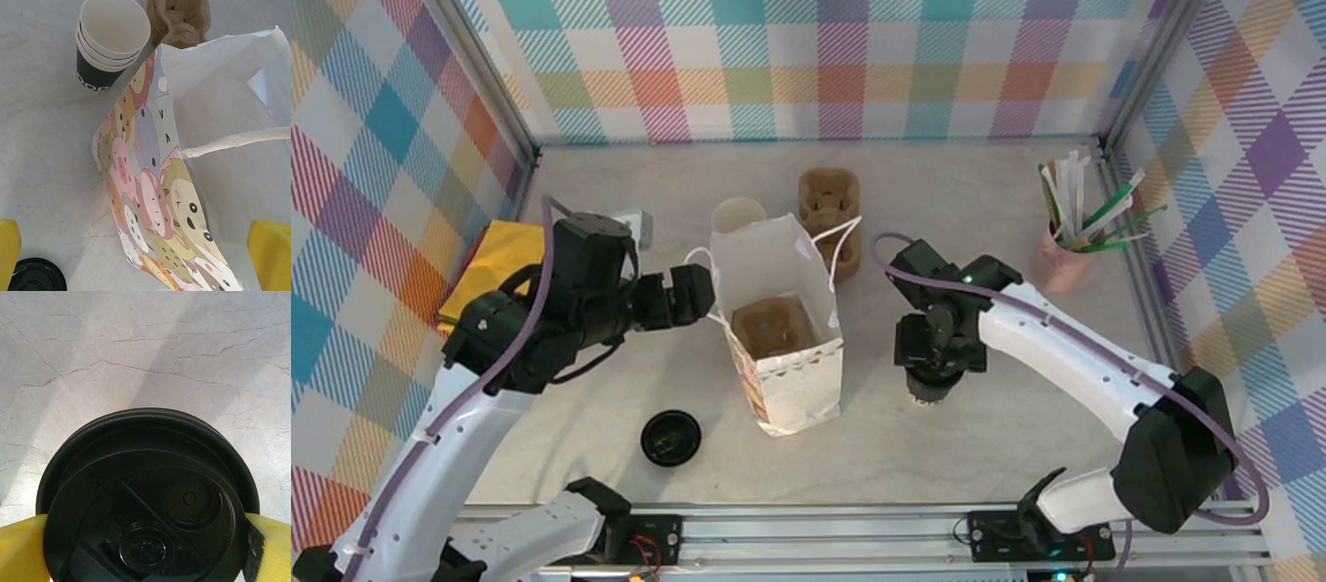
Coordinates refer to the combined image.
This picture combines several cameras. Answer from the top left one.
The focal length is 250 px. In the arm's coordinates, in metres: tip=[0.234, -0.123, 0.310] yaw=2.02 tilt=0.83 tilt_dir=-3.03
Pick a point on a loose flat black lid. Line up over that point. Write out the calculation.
Loose flat black lid: pixel (37, 275)
Spot straight below the gripper: (62, 224)
Offset right in the image ~ -0.028 m
Offset up in the image ~ -0.061 m
Image right, in the arm's axes = (cos(yaw), sin(yaw)) = (cos(2.02), sin(2.02)) = (-0.434, 0.901)
Image up, in the arm's axes = (-sin(yaw), cos(yaw)) = (-0.901, -0.434)
Move = offset right * image right + offset up * image up = -0.028 * (-0.434, 0.901) + (-0.061) * (-0.901, -0.434) = (0.067, 0.001) m
Goal = tip + move = (0.234, -0.123) + (0.067, 0.001) = (0.301, -0.122) m
Distance to move = sqrt(0.067**2 + 0.001**2) = 0.067 m
Already lined up (within 0.02 m)? 0.067 >= 0.02, so no
